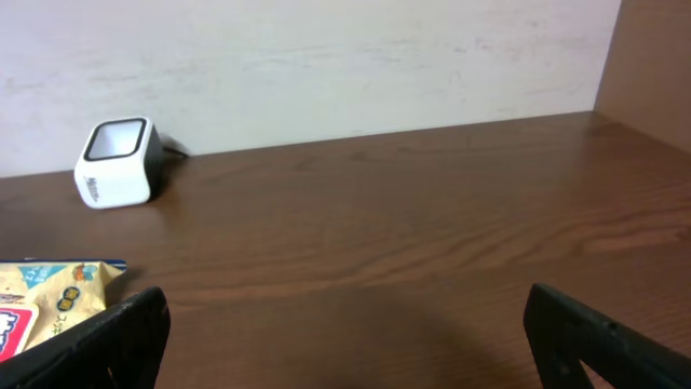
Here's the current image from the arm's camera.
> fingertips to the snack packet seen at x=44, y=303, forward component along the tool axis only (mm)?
139 millimeters
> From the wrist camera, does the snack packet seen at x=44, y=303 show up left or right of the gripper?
left
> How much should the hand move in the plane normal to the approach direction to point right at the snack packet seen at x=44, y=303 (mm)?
left by 235 millimeters / down by 121 millimeters
